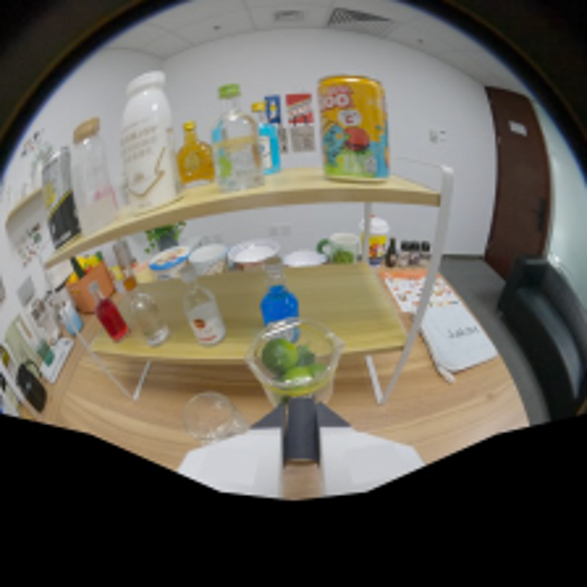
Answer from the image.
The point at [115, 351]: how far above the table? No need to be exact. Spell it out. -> Sixteen centimetres
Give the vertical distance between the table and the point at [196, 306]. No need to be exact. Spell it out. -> Twenty-two centimetres
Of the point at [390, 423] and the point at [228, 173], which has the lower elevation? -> The point at [390, 423]
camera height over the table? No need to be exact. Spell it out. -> Thirty-six centimetres
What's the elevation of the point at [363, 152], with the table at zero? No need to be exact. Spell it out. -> Thirty-six centimetres
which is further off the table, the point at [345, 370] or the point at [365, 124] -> The point at [365, 124]
